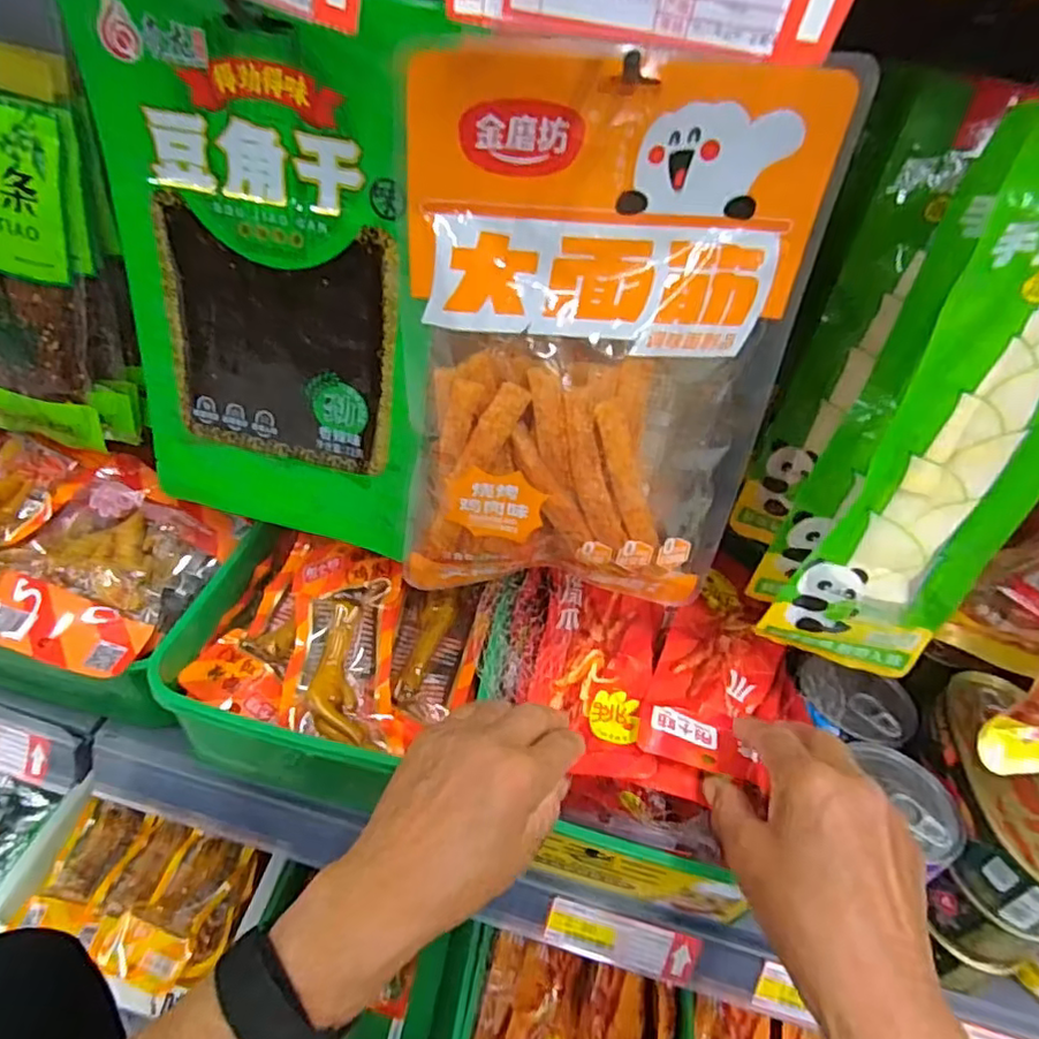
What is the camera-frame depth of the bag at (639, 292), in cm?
31.4
